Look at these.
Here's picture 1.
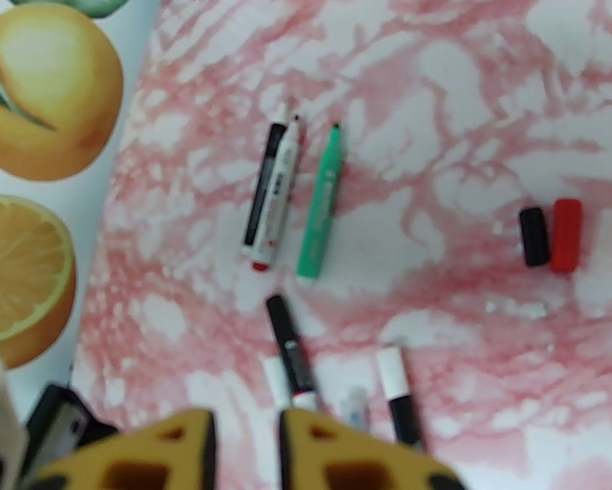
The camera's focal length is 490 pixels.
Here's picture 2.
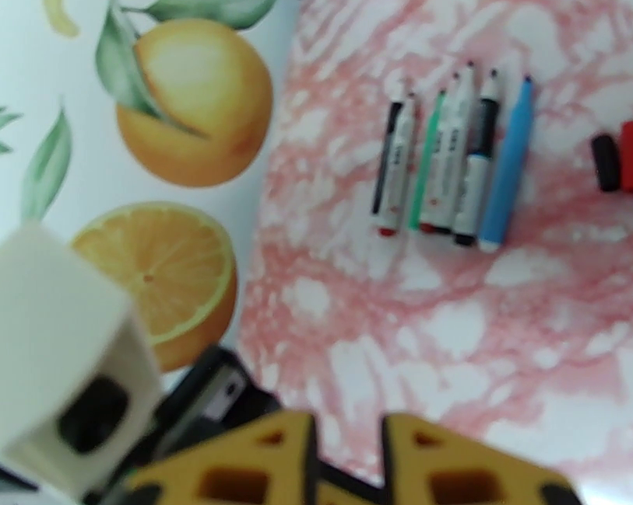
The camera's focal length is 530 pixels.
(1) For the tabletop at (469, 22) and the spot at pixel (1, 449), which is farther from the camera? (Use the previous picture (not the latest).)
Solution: the tabletop at (469, 22)
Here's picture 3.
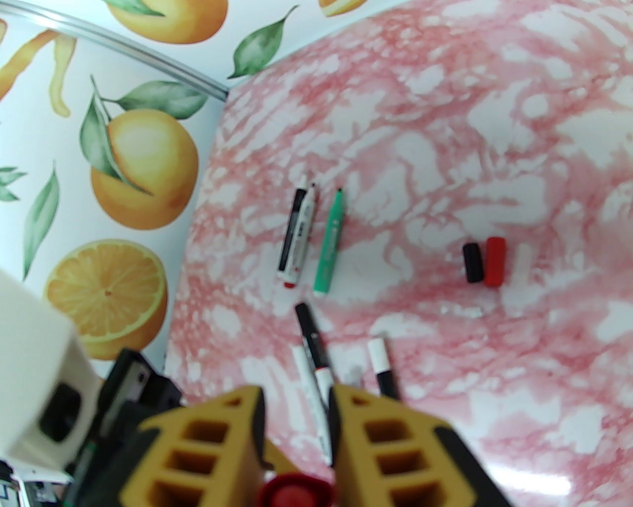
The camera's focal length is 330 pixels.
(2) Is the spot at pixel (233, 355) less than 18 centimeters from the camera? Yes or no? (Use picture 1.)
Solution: no
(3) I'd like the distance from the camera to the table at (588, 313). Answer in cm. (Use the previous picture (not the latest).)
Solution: 26.4 centimeters
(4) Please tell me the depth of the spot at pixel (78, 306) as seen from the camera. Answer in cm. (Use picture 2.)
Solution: 8.0 centimeters
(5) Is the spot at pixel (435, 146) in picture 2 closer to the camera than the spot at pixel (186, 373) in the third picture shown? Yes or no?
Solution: yes
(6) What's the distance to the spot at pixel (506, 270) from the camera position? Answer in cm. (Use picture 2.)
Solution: 32.6 centimeters
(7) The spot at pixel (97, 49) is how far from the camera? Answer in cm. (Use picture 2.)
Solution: 71.2 centimeters
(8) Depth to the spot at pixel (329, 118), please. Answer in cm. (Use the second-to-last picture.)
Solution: 59.7 centimeters
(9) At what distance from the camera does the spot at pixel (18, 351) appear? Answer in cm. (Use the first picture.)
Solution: 63.2 centimeters
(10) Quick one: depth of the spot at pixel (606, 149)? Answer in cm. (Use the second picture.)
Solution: 25.2 centimeters
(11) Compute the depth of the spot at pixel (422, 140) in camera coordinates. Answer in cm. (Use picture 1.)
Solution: 31.6 centimeters
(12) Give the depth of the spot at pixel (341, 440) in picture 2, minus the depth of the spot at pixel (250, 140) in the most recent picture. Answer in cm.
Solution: -10.0 centimeters
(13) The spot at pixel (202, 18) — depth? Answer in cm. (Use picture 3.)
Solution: 51.1 centimeters
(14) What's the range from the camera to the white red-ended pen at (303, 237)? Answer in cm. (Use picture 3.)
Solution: 38.9 centimeters
